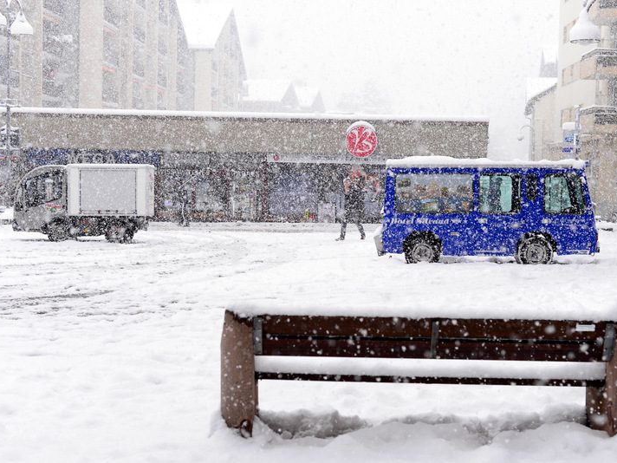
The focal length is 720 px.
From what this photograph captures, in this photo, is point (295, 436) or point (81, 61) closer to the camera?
point (295, 436)

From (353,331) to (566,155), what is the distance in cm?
4484

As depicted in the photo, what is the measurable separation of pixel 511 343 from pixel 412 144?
92.4 feet

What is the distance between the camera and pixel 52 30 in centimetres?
4612

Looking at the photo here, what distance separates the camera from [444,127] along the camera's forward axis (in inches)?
1246

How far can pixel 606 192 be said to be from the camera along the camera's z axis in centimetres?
4091

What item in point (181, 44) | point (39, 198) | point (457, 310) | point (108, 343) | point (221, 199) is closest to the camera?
point (457, 310)

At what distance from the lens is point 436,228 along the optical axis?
15.1m

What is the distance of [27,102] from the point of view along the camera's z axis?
44015mm

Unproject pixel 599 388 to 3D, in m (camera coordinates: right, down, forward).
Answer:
(1.75, 0.94, 4.30)

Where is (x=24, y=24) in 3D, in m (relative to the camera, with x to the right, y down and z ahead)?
(-10.95, -7.98, 28.04)

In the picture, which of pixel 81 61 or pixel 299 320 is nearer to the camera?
pixel 299 320

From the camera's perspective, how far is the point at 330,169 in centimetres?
3236

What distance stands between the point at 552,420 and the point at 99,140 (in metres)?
30.5

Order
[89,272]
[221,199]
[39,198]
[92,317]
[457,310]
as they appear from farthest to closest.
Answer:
[221,199]
[39,198]
[89,272]
[92,317]
[457,310]

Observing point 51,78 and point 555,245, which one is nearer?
point 555,245

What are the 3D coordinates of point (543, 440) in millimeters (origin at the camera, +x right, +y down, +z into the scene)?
(1372, 1220, 4172)

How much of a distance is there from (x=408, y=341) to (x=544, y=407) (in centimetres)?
125

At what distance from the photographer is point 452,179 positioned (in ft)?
50.0

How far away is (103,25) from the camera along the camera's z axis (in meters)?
47.1

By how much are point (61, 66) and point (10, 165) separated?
1690cm

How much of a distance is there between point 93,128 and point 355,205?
16941 millimetres

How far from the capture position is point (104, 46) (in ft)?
156
